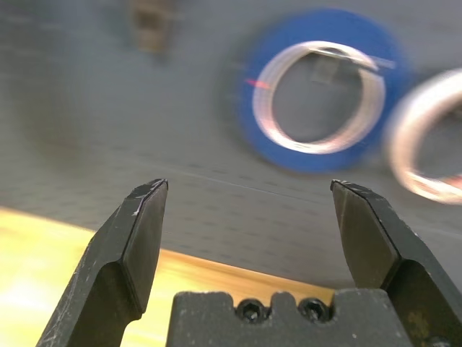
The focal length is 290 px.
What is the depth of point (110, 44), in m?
0.222
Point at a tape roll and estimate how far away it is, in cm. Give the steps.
Location: (320, 30)
Endpoints: (278, 164), (357, 15)
Span in the image = √((357 - 278)² + (164 - 15)²) = 169 px
Real span ≈ 11.4 cm
Distance = focal length · real span / span in the image = 290 · 11.4 / 169 = 19.6 cm
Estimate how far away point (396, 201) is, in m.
0.250
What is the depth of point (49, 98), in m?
0.261
